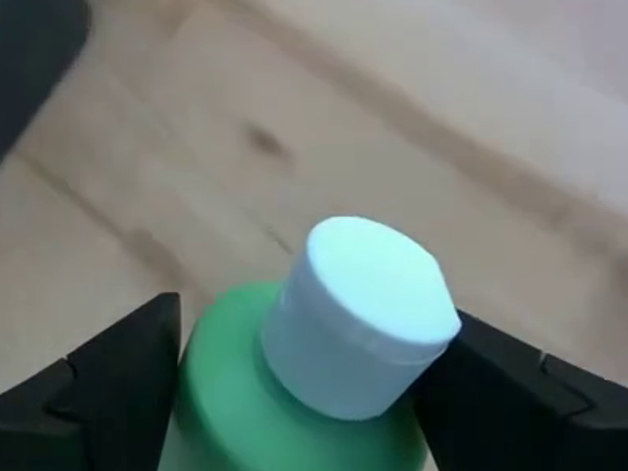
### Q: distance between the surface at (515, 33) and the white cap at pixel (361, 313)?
18.1 cm

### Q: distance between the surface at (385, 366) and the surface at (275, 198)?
14.1 cm

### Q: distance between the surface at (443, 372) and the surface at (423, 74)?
15.1 cm

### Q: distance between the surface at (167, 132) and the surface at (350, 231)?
16.0 cm

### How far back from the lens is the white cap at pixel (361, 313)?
7.3 cm

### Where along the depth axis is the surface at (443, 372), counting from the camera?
9.2 cm

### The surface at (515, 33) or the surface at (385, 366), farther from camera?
The surface at (515, 33)

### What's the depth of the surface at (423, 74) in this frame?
21.3 cm

